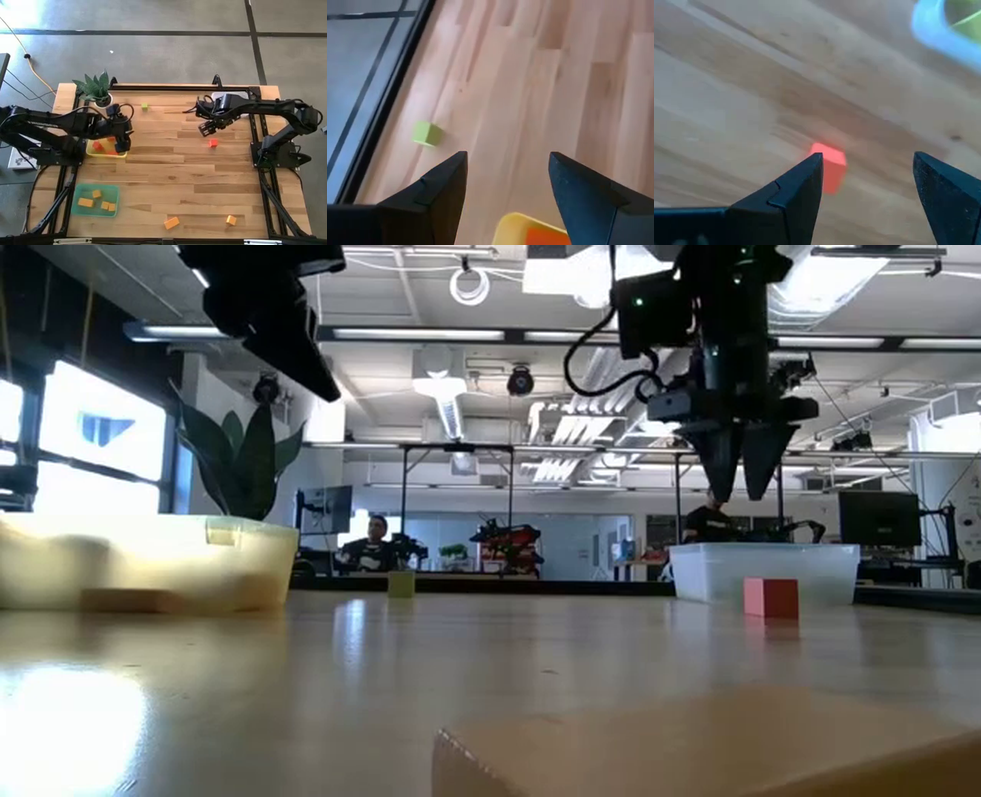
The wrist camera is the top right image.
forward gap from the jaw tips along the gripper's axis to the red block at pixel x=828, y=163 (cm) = 6.6
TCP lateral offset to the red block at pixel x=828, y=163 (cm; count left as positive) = 2.8
